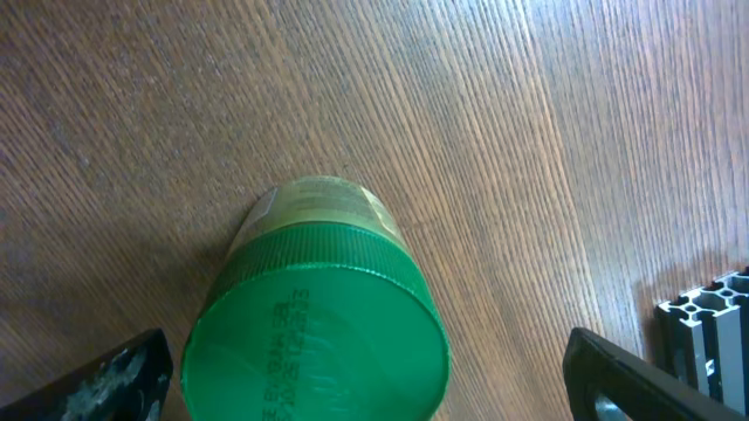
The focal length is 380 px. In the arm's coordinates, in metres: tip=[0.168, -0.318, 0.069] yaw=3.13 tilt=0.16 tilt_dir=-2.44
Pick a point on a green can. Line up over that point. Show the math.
Green can: at (318, 345)
Going straight down, the gripper lands at: (370, 348)
Error right in the picture ≈ -0.012 m
Error up in the picture ≈ 0.004 m
Picture right, in the arm's axes = (cos(yaw), sin(yaw)) = (cos(3.13), sin(3.13)) = (-1.000, 0.012)
Picture up, in the arm's axes = (-sin(yaw), cos(yaw)) = (-0.012, -1.000)
Move = error right · picture right + error up · picture up = -0.012 · (-1.000, 0.012) + 0.004 · (-0.012, -1.000) = (0.012, -0.004) m
Goal = tip + move = (0.168, -0.318) + (0.012, -0.004) = (0.180, -0.322) m
Distance to move = √(0.012² + (-0.004)²) = 0.013 m
Lined up before the move (within 0.02 m)? 0.013 < 0.02, so yes
